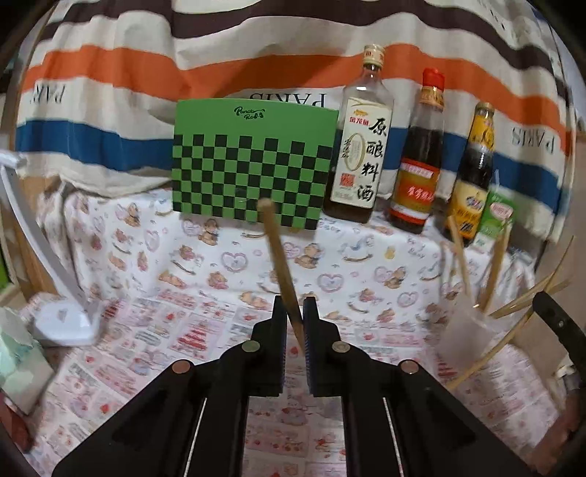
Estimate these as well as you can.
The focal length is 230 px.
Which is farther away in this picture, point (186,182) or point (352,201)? point (352,201)
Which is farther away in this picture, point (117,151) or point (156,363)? point (117,151)
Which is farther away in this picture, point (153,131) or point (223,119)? point (153,131)
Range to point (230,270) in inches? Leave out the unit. 11.7
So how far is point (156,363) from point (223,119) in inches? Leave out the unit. 10.8
